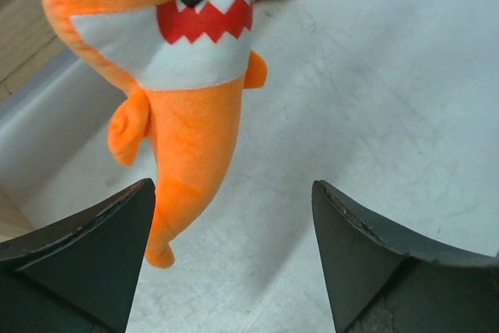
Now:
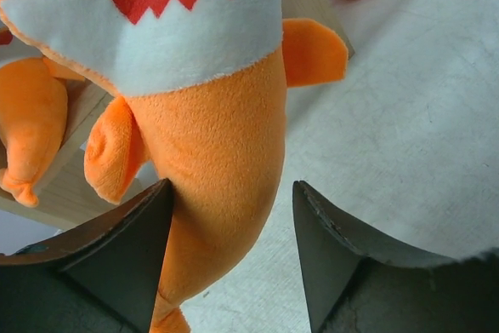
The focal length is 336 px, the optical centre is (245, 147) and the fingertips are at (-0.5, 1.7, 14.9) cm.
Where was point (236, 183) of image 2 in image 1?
[222, 148]
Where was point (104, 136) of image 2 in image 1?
[127, 118]
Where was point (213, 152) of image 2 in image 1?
[211, 128]
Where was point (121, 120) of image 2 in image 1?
[143, 106]
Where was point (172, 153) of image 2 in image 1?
[182, 129]
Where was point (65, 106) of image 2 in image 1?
out of view
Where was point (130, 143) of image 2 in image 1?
[147, 123]
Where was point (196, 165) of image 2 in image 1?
[199, 137]
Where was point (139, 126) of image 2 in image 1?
[153, 110]
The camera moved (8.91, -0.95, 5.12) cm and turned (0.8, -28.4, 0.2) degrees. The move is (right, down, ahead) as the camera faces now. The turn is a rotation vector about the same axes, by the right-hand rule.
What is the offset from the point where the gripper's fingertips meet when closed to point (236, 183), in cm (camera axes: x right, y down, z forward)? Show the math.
In image 1: (222, 148)
Lens distortion: small
Without the rotation = (222, 148) rotated by (-0.8, 28.4, -0.2) degrees = (398, 153)
Parallax in x = 398 - 236 = 162 px
Pixels from centre = 398 - 245 = 153 px
Depth = (focal length * move right - pixels from centre * move ahead) / parallax = (336 * 8.91 - 153 * 5.12) / 162 = (2993.76 - 783.36) / 162 = 2210.4 / 162 = 13.6 cm
Right of the camera = (x - centre x) * depth / focal length = (236 - 245) * 13.6 / 336 = -0.4 cm
Down from the camera = (y - centre y) * depth / focal length = (183 - 147) * 13.6 / 336 = 1.5 cm
From the fingertips = (right, down, depth) - fingertips = (-0.4, 1.5, 13.6) - (-0.5, 1.7, 14.9) = (0.1, -0.2, -1.3) cm
Between the fingers? maybe
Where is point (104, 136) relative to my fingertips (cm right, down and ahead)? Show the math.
In image 1: (127, 118)
Lens distortion: small
Without the rotation = (127, 118) rotated by (-0.8, 28.4, -0.2) degrees = (298, 124)
Parallax in x = 298 - 104 = 194 px
Pixels from centre = 298 - 245 = 53 px
Depth = (focal length * move right - pixels from centre * move ahead) / parallax = (336 * 8.91 - 53 * 5.12) / 194 = (2993.76 - 271.36) / 194 = 2722.4 / 194 = 14.0 cm
Right of the camera = (x - centre x) * depth / focal length = (104 - 245) * 14.0 / 336 = -5.9 cm
Down from the camera = (y - centre y) * depth / focal length = (136 - 147) * 14.0 / 336 = -0.5 cm
From the fingertips = (right, down, depth) - fingertips = (-5.9, -0.5, 14.0) - (-0.5, 1.7, 14.9) = (-5.4, -2.2, -0.9) cm
Between the fingers? no
